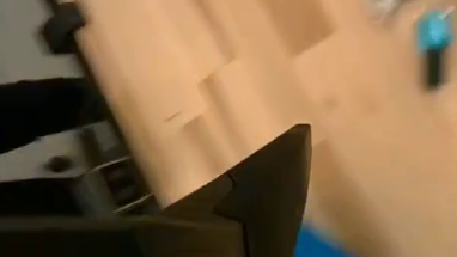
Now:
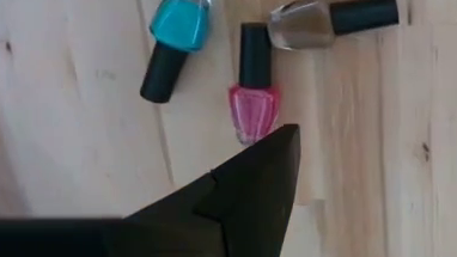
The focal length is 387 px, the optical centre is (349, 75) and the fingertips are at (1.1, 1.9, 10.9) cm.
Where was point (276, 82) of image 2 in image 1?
out of view
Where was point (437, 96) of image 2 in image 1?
out of view
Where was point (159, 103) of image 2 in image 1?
[435, 90]
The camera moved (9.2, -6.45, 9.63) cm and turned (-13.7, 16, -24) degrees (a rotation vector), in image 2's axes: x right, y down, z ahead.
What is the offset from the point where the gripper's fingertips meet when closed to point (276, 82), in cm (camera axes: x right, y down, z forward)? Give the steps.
Match in image 1: out of view, so can't triangulate
Estimated depth ≈ 20.8 cm
Right of the camera = (x − centre x) × depth ÷ focal length = (276 − 349) × 20.8 ÷ 387 = -3.9 cm
Down from the camera = (y − centre y) × depth ÷ focal length = (82 − 75) × 20.8 ÷ 387 = 0.4 cm
Offset = (right, down, depth) − fingertips = (-3.9, 0.4, 20.8) − (1.1, 1.9, 10.9) = (-5.0, -1.5, 9.9) cm
If I closed now, would that point be between the fingertips? no
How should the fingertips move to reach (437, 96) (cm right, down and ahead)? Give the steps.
Match in image 1: out of view, so can't triangulate
Estimated depth ≈ 20.7 cm
Right of the camera = (x − centre x) × depth ÷ focal length = (437 − 349) × 20.7 ÷ 387 = 4.7 cm
Down from the camera = (y − centre y) × depth ÷ focal length = (96 − 75) × 20.7 ÷ 387 = 1.1 cm
Offset = (right, down, depth) − fingertips = (4.7, 1.1, 20.7) − (1.1, 1.9, 10.9) = (3.6, -0.8, 9.8) cm
If I closed now, would that point be between the fingertips? no
